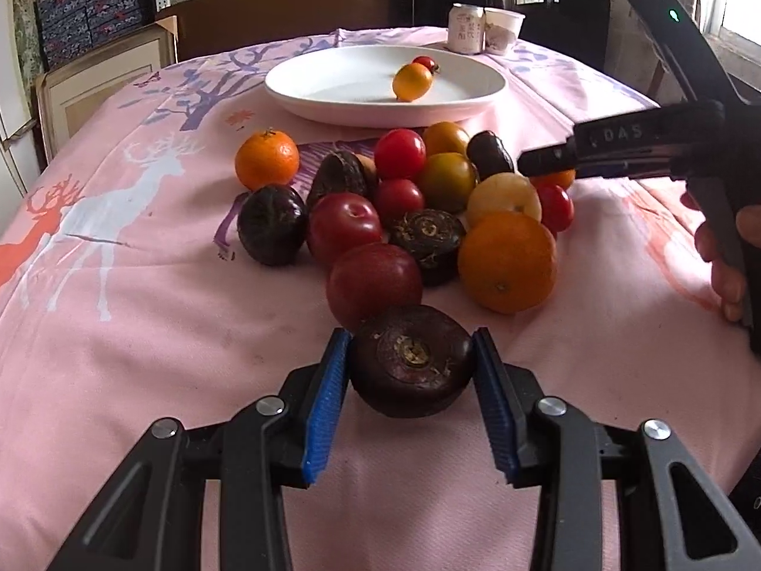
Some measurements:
<question>Would it be incorrect to say the dark passion fruit @ [409, 360] sits farther from the lens than the paper cup?</question>
<answer>Yes</answer>
<question>Suppose the paper cup were placed in the red tomato @ [400, 150]'s spot. Would it appear larger in the camera image than it does now?</question>
<answer>Yes</answer>
<question>Would the paper cup have to move rightward in the picture to reach its centre?</question>
<answer>No</answer>
<question>Would the dark passion fruit @ [409, 360] need a longer hook than the red tomato @ [400, 150] to pull it in to the camera?</question>
<answer>No</answer>
